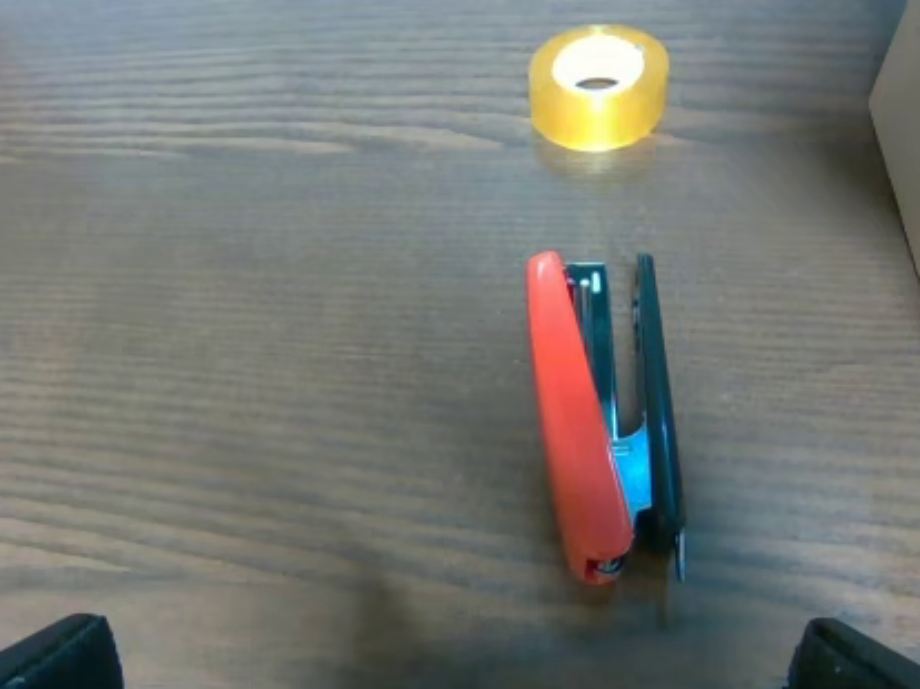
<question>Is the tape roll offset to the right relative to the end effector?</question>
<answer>yes</answer>
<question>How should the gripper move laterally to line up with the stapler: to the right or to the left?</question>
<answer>right</answer>
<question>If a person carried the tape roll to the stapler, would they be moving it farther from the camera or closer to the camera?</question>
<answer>closer</answer>
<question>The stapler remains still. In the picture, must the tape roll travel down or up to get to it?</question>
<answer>down</answer>
